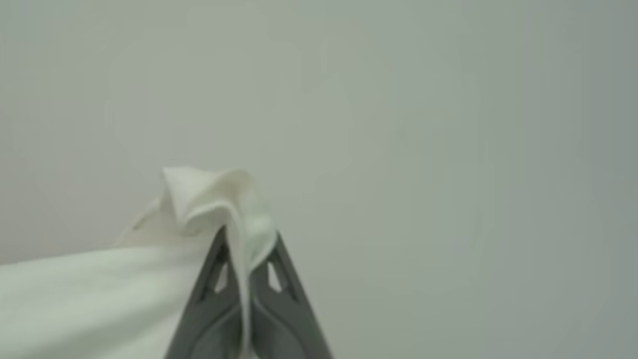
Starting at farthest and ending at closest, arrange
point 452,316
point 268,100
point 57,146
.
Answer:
point 452,316 > point 268,100 > point 57,146

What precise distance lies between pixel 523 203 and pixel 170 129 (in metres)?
0.294

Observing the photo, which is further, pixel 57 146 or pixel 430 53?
pixel 430 53

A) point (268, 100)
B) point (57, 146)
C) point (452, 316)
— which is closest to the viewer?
point (57, 146)

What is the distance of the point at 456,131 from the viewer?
37.7cm

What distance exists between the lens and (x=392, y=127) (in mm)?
371

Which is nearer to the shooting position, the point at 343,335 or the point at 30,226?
the point at 30,226

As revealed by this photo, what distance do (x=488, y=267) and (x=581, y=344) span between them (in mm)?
114

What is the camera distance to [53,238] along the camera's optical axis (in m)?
0.300

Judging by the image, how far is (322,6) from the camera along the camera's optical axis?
0.351 m

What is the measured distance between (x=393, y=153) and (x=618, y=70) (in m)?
0.180

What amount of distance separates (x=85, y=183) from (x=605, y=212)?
420 mm

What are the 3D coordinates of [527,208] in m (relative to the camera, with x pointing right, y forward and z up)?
(0.171, 0.390, -0.025)

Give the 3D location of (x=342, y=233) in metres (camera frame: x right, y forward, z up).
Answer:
(0.019, 0.368, -0.045)

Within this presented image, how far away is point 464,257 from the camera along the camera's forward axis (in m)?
0.395

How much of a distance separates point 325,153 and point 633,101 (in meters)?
0.242

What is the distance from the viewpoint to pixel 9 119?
11.11 inches

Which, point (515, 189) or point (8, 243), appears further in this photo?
point (515, 189)

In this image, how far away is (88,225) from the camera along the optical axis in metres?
0.304

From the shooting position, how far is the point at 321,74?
0.357m

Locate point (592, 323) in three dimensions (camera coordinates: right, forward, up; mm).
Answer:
(240, 411, -128)

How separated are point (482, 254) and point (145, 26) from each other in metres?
0.331

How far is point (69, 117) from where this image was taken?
0.291m
